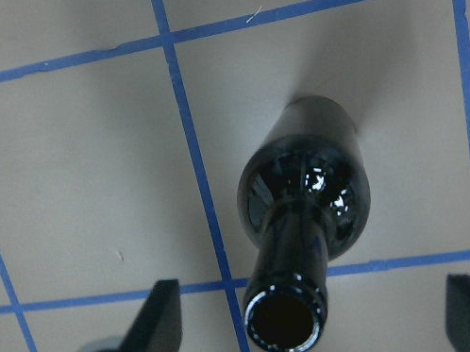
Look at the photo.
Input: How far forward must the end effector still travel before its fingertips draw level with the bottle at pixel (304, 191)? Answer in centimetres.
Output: 4.9 cm
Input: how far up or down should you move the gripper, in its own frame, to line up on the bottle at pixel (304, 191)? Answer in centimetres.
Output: 2.3 cm up
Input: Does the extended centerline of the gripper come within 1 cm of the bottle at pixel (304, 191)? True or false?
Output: false
